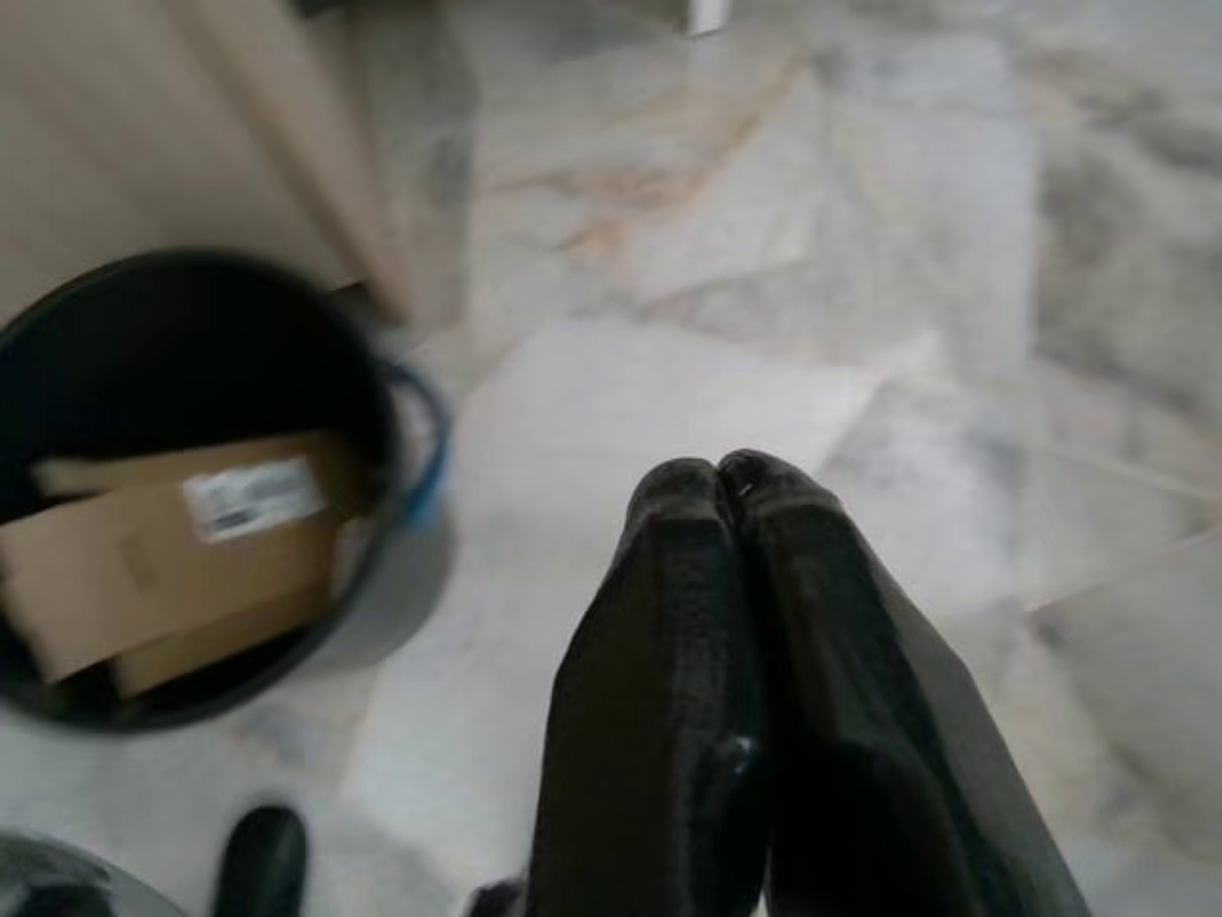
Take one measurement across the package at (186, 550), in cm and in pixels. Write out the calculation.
Physical span ≈ 15.4 cm
Endpoints: (176, 453), (199, 666)
Span in pixels = √((199 − 176)² + (666 − 453)²) = 214 px
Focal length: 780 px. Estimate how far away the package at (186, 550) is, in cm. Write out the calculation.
Depth = focal length × physical span / span in pixels = 780 × 15.4 / 214 = 56.1 cm
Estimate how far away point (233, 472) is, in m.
0.591
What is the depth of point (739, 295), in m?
0.794
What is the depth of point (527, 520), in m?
0.740
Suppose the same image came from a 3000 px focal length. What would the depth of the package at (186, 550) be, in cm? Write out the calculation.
Depth = focal length × physical span / span in pixels = 3000 × 15.4 / 214 = 215.9 cm
